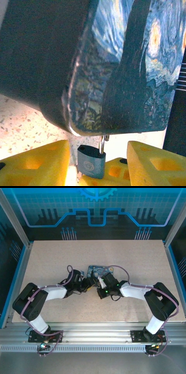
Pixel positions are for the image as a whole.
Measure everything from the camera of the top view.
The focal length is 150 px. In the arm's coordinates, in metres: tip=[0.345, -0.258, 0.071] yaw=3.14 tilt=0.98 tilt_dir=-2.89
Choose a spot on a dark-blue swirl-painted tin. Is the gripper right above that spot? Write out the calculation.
Dark-blue swirl-painted tin: at (158, 47)
Where the gripper would land: (41, 123)
Error right in the picture ≈ 0.042 m
Error up in the picture ≈ 0.060 m
Picture right, in the arm's axes = (cos(yaw), sin(yaw)) = (cos(3.14), sin(3.14)) = (-1.000, 0.002)
Picture up, in the arm's axes = (-sin(yaw), cos(yaw)) = (-0.002, -1.000)
Move = error right * picture right + error up * picture up = 0.042 * (-1.000, 0.002) + 0.060 * (-0.002, -1.000) = (-0.042, -0.060) m
Target = tip + move = (0.345, -0.258) + (-0.042, -0.060) = (0.303, -0.318) m
Length of the move = sqrt((-0.042)^2 + (-0.060)^2) = 0.073 m
Lined up (within 0.02 m)? 0.073 >= 0.02, so no
